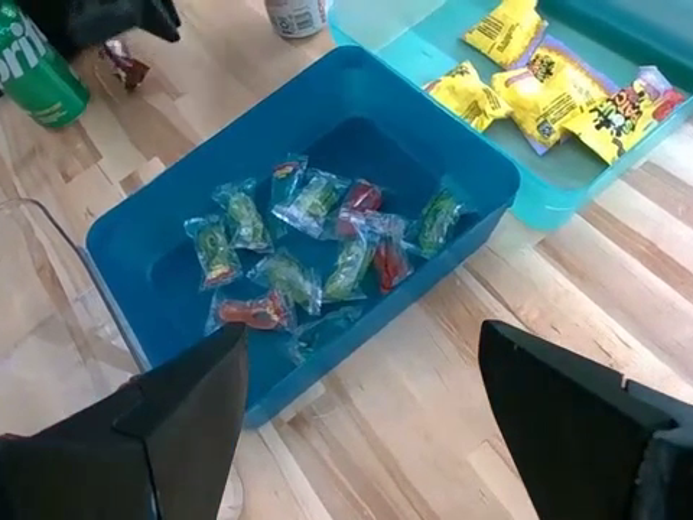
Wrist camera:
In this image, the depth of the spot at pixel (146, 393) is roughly 3 inches.
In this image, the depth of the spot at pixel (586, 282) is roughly 13 inches.
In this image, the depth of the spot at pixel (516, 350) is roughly 4 inches.
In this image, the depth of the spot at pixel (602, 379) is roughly 3 inches.
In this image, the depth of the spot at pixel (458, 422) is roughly 12 inches.
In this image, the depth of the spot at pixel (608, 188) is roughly 14 inches.
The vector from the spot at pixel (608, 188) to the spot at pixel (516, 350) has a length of 12 inches.
